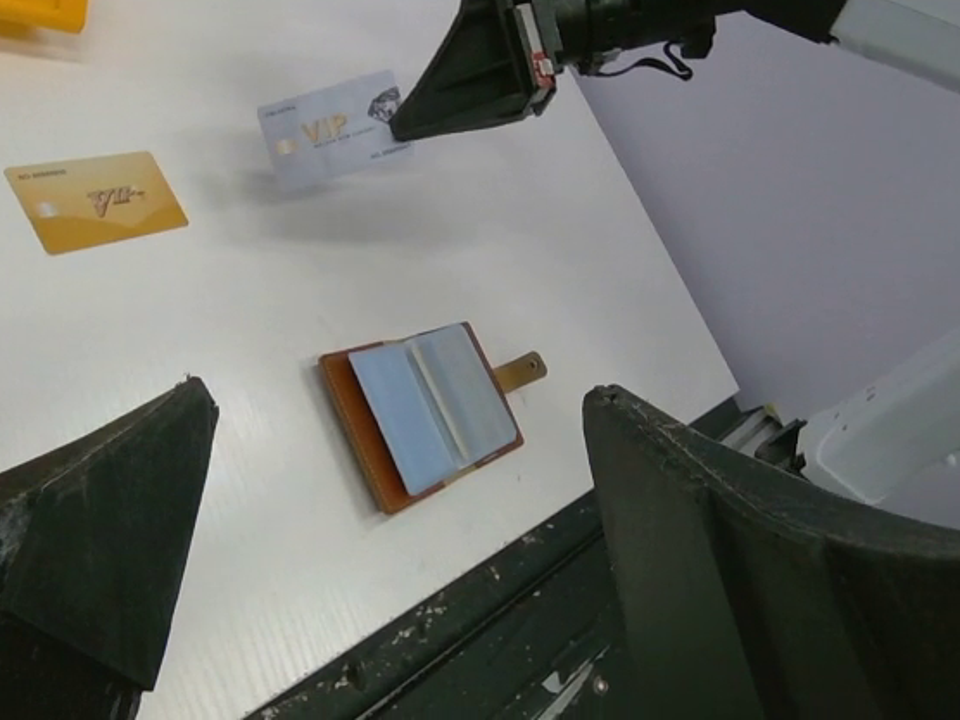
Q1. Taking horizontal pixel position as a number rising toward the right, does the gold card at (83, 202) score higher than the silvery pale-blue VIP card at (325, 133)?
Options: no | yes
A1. no

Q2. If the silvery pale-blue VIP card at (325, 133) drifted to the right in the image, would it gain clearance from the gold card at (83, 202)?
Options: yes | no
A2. yes

